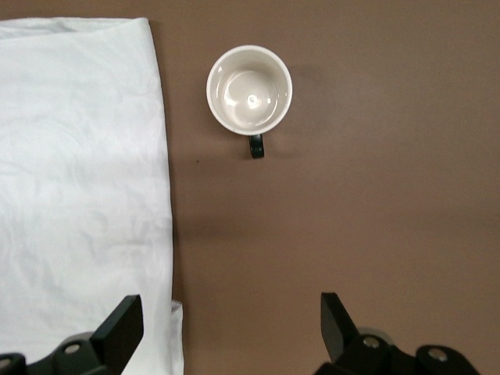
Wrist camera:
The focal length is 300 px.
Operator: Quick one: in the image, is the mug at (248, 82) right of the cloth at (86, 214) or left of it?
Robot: Right.
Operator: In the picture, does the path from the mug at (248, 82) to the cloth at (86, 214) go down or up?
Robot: Down.
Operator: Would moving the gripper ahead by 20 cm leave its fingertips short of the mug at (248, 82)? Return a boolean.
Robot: True
